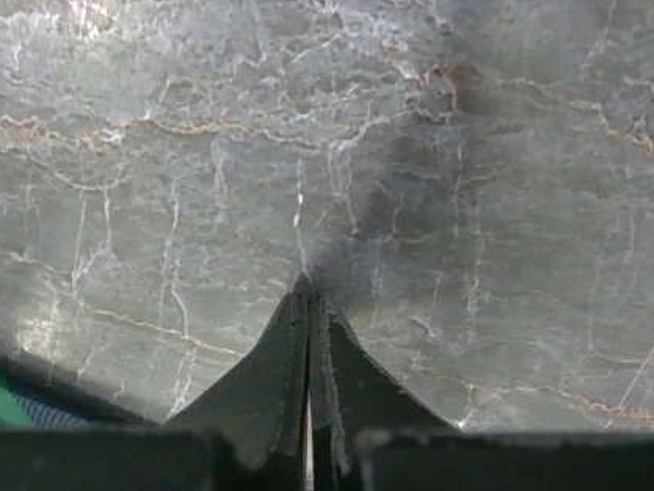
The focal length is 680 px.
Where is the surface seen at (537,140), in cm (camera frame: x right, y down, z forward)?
(4.1, -2.1, 13.3)

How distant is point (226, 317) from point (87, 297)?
32 mm

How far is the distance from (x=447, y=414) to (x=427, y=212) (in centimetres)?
5.4

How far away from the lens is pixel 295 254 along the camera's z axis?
147mm

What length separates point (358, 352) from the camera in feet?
0.35

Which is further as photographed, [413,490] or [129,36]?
[129,36]

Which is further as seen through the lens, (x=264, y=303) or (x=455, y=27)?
(x=264, y=303)

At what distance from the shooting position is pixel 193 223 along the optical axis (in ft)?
0.47

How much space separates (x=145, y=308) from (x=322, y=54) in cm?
7.1

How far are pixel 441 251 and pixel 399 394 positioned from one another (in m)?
0.06

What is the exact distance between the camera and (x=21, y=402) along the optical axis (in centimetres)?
16.2

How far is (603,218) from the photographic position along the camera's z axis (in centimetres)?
14.0

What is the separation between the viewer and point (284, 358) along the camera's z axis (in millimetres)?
103

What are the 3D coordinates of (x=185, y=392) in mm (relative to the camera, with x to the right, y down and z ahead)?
(-34, 36, 166)

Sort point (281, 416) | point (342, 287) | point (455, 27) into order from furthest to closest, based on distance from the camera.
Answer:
1. point (342, 287)
2. point (455, 27)
3. point (281, 416)

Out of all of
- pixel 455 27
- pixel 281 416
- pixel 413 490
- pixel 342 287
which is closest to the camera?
pixel 413 490

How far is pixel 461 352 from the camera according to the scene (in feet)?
0.51

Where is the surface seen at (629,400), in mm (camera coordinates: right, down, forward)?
(71, 36, 161)

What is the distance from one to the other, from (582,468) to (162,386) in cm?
14.4

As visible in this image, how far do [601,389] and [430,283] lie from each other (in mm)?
50

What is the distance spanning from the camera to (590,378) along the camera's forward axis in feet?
0.52

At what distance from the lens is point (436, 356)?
0.516 feet

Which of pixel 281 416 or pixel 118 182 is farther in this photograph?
pixel 118 182
